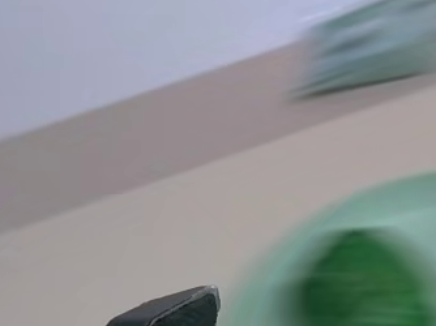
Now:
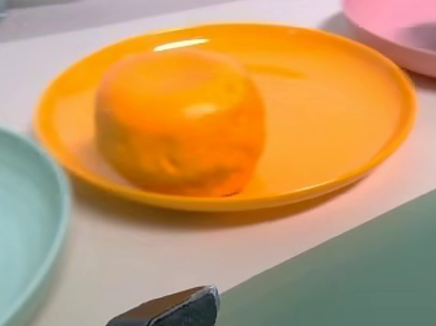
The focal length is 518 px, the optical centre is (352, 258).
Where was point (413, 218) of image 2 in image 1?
out of view
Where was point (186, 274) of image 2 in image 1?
out of view
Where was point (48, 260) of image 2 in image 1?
out of view
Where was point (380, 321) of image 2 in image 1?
out of view
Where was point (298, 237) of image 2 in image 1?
out of view
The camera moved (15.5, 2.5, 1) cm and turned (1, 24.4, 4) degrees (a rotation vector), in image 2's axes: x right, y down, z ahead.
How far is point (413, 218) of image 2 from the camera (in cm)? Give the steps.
Match in image 1: out of view, so can't triangulate
Depth ≈ 23.9 cm
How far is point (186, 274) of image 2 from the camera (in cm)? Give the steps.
Match in image 1: out of view, so can't triangulate
Depth ≈ 21.0 cm
